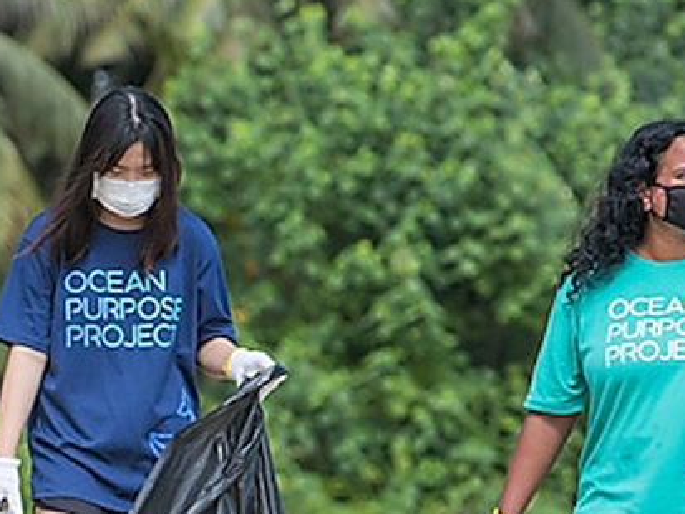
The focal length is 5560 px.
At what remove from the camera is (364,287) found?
36.9 m

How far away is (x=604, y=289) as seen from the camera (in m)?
11.7

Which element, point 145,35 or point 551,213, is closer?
point 551,213

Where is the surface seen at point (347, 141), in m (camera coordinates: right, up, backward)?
(0.03, 0.78, -37.55)

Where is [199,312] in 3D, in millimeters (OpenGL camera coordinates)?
(-319, -124, -12462)

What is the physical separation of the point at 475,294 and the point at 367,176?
3.93 ft

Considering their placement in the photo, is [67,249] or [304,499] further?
[304,499]

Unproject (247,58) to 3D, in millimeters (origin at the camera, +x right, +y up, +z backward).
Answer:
(-697, 1462, -41088)

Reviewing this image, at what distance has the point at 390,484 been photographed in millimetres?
36485

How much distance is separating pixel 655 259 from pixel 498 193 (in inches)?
985

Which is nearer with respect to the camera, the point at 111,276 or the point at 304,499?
the point at 111,276

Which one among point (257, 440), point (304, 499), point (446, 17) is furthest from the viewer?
point (446, 17)

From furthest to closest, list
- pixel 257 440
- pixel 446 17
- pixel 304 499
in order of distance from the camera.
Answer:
pixel 446 17 > pixel 304 499 > pixel 257 440

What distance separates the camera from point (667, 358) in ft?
37.2

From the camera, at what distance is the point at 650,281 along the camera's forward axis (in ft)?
38.0

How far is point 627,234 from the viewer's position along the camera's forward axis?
11716 mm

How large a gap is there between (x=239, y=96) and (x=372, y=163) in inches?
97.6

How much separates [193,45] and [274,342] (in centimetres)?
385

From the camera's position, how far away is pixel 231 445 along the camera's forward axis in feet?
39.1

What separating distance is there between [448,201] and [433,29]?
18.1 feet

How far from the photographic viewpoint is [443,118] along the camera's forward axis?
123ft

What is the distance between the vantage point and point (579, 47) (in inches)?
1866

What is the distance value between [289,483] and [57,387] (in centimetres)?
2308
